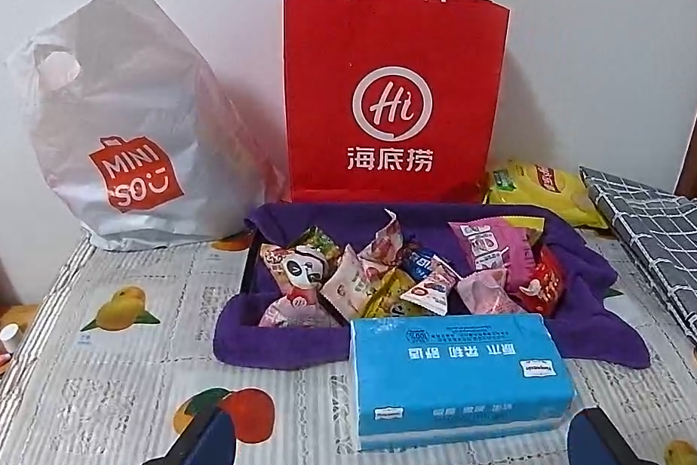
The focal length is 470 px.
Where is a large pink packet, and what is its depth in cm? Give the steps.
Location: (491, 244)
Edge pixels: (449, 222), (533, 268)
Apparent size = sqrt((533 - 449)**2 + (268 - 222)**2) = 96 px
Real size ~ 9.5 cm
Depth = focal length * real size / apparent size = 470 * 9.5 / 96 = 46.5 cm
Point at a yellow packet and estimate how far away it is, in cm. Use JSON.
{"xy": [554, 189], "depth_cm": 59.4}
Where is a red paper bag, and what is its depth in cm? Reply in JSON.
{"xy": [391, 77], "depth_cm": 44.6}
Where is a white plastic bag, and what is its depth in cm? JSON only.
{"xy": [143, 145], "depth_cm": 40.1}
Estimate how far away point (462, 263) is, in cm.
50.6
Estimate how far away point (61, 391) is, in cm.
32.4
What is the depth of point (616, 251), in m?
0.561
